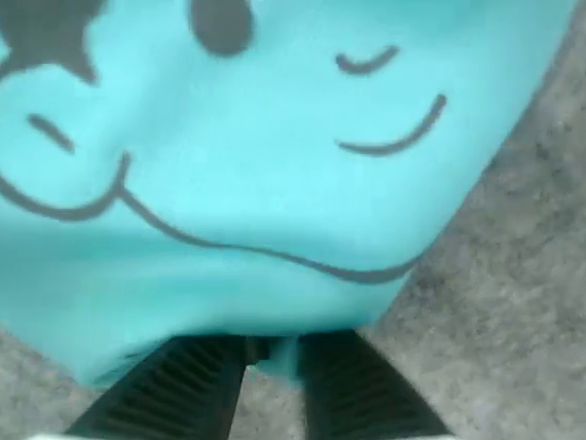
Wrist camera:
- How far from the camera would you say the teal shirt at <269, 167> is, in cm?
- In this image, the depth of the teal shirt at <269, 167> is roughly 10.5 centimetres.
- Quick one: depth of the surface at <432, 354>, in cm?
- From the lens, the surface at <432, 354> is about 13.7 centimetres away.
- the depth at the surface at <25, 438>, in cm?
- The surface at <25, 438> has a depth from the camera of 15.1 centimetres.
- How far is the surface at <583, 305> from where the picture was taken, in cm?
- The surface at <583, 305> has a depth from the camera of 12.9 centimetres.
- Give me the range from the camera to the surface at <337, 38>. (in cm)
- The camera is separated from the surface at <337, 38> by 9.7 centimetres.
